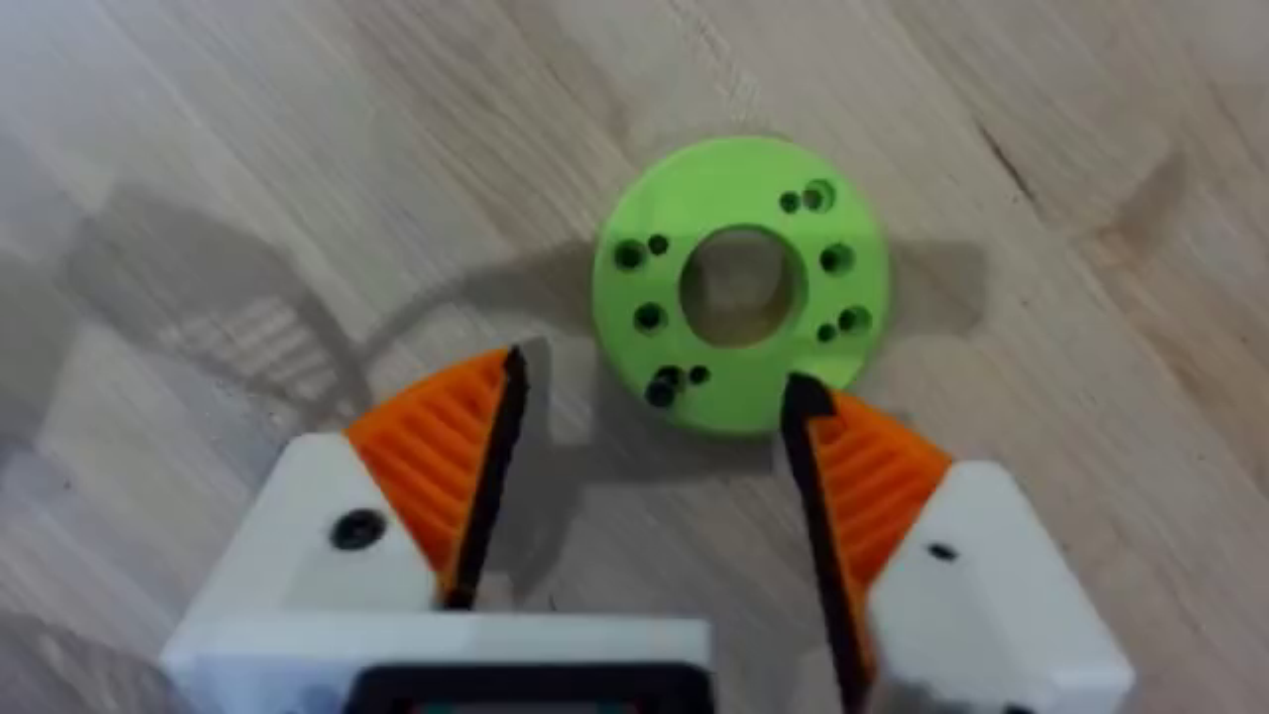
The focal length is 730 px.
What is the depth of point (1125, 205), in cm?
23.3
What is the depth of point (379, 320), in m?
0.226
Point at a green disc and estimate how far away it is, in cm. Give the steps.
Pixel: (742, 181)
Endpoints: (610, 361), (863, 204)
Size in pixels = √((863 − 610)² + (361 − 204)²) = 298 px
Physical size ≈ 8.6 cm
Depth = focal length × physical size ÷ size in pixels = 730 × 8.6 ÷ 298 = 21.1 cm
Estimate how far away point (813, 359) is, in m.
0.214
